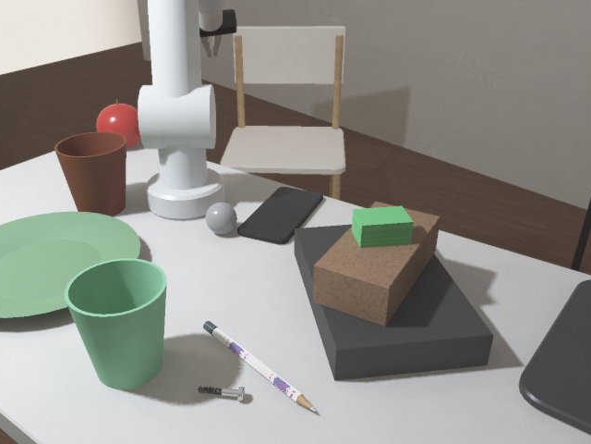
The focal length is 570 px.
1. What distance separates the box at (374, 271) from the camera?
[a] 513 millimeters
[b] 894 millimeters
a
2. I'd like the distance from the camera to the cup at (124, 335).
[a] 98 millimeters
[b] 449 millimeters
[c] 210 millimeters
b
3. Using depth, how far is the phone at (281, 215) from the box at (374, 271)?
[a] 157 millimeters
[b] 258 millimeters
b
